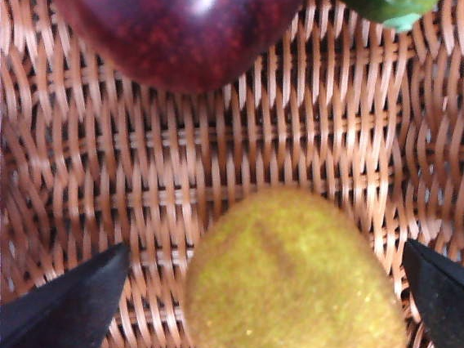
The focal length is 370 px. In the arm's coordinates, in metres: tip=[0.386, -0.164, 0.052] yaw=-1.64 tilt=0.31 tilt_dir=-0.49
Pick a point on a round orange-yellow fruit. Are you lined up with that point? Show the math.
Round orange-yellow fruit: pixel (294, 280)
Where the gripper would land: (270, 251)
Error right in the picture ≈ 0.002 m
Error up in the picture ≈ 0.003 m
Picture right, in the arm's axes = (cos(yaw), sin(yaw)) = (cos(-1.64), sin(-1.64)) = (-0.069, -0.998)
Picture up, in the arm's axes = (-sin(yaw), cos(yaw)) = (0.998, -0.069)
Move = error right · picture right + error up · picture up = 0.002 · (-0.069, -0.998) + 0.003 · (0.998, -0.069) = (0.003, -0.002) m
Goal = tip + move = (0.386, -0.164) + (0.003, -0.002) = (0.389, -0.166) m
Length of the move = √(0.003² + (-0.002)²) = 0.004 m
Lined up (within 0.02 m)? 0.004 < 0.02, so yes
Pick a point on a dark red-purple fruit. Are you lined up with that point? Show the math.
Dark red-purple fruit: pixel (176, 20)
Where the gripper would land: (270, 251)
Error right in the picture ≈ -0.024 m
Error up in the picture ≈ 0.061 m
Picture right, in the arm's axes = (cos(yaw), sin(yaw)) = (cos(-1.64), sin(-1.64)) = (-0.069, -0.998)
Picture up, in the arm's axes = (-sin(yaw), cos(yaw)) = (0.998, -0.069)
Move = error right · picture right + error up · picture up = -0.024 · (-0.069, -0.998) + 0.061 · (0.998, -0.069) = (0.063, 0.020) m
Goal = tip + move = (0.386, -0.164) + (0.063, 0.020) = (0.449, -0.144) m
Length of the move = √(0.063² + 0.020²) = 0.066 m
Lined up (within 0.02 m)? 0.066 ≥ 0.02, so no
